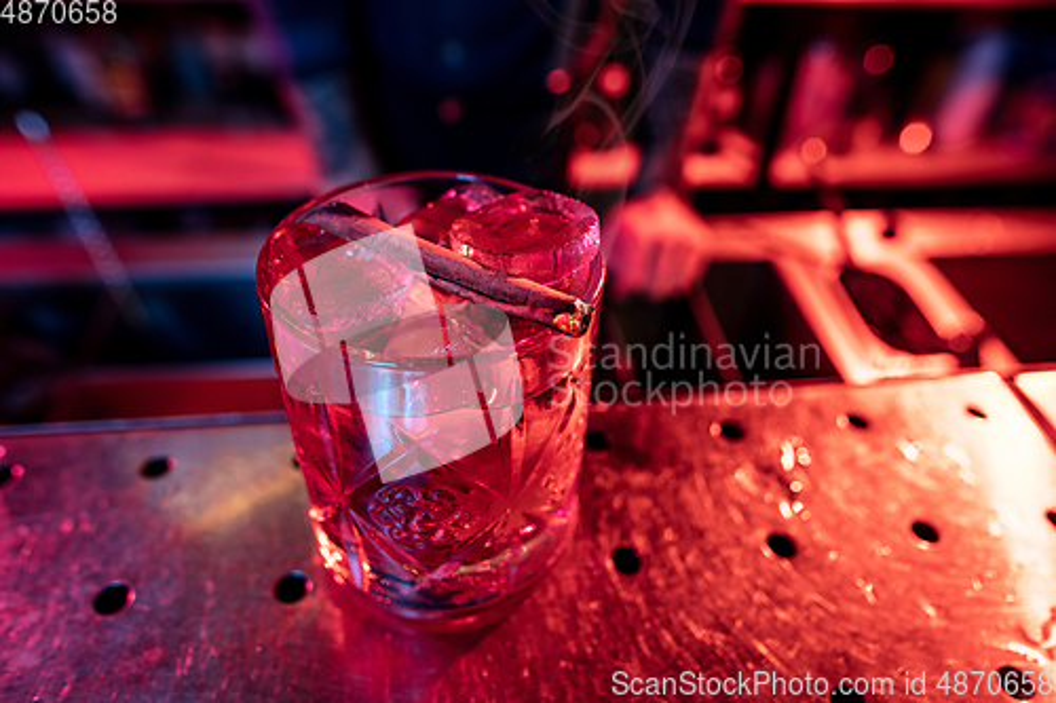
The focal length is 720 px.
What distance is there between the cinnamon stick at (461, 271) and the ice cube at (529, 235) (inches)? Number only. 1.1
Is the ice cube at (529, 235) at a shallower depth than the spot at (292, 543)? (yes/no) Yes
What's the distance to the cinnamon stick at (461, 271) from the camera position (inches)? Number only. 6.6
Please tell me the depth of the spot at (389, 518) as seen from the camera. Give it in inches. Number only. 7.5
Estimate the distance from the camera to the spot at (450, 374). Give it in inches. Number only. 6.3
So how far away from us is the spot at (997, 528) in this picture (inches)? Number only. 9.0
